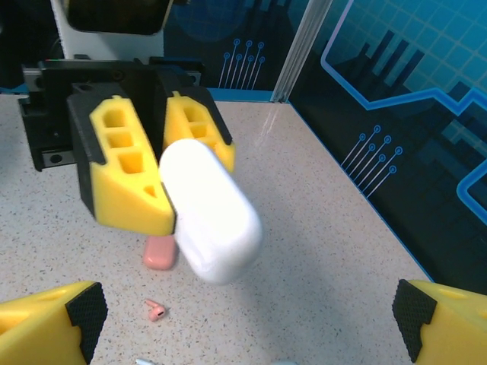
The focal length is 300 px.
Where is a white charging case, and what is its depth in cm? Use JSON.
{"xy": [218, 227], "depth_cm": 10.6}
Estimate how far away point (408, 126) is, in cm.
61.5
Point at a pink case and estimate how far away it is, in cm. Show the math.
Position in the image: (161, 250)
Edges: (144, 252), (176, 252)
Size in pixels = 176 - 144 = 32 px
Real size ≈ 4.6 cm
Distance = focal length · real size / size in pixels = 300 · 4.6 / 32 = 43.1 cm
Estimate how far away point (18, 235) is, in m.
0.402
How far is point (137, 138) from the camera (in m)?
0.132
